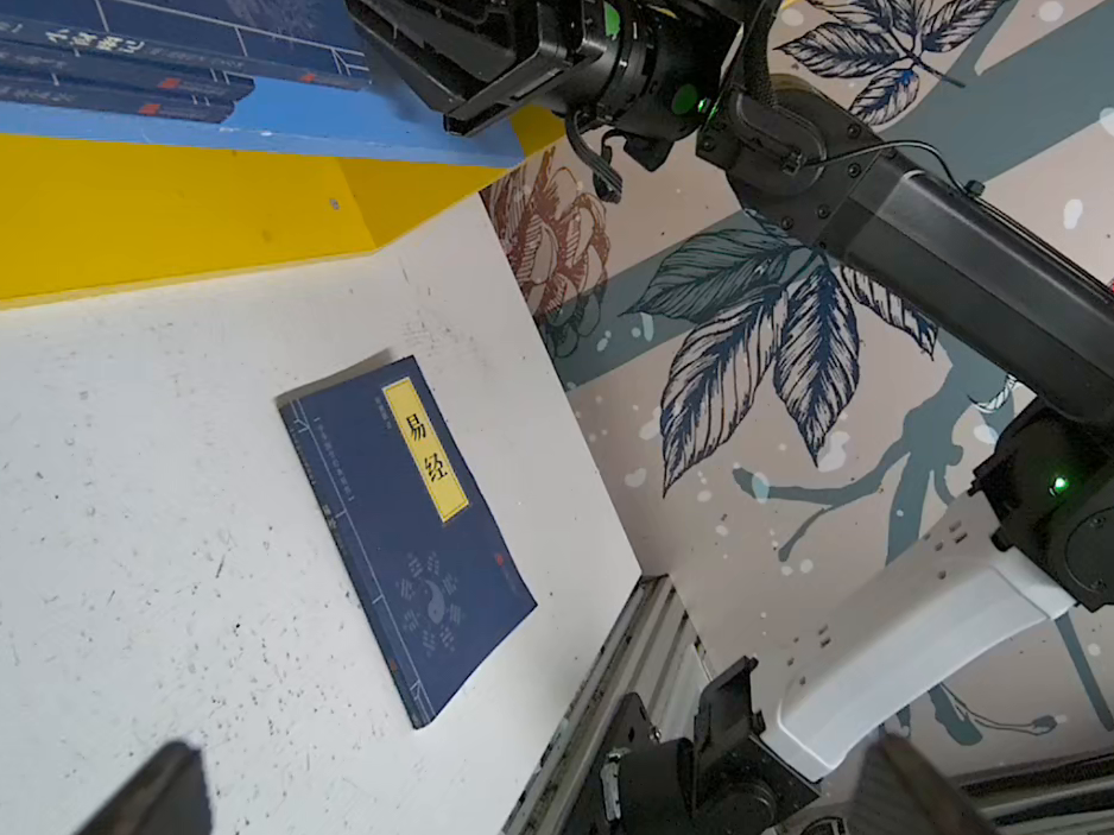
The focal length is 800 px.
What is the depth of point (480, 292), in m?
0.76
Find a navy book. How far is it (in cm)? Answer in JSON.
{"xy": [418, 537], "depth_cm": 49.9}
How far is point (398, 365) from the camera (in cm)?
55.1
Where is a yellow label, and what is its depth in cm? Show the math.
Location: (418, 434)
Edge pixels: (394, 382), (456, 513)
Apparent span = sqrt((456 - 394)^2 + (513 - 382)^2) = 145 px
Real span ≈ 9.2 cm
Depth = focal length * real span / apparent span = 800 * 9.2 / 145 = 50.8 cm
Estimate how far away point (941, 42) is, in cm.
72.7
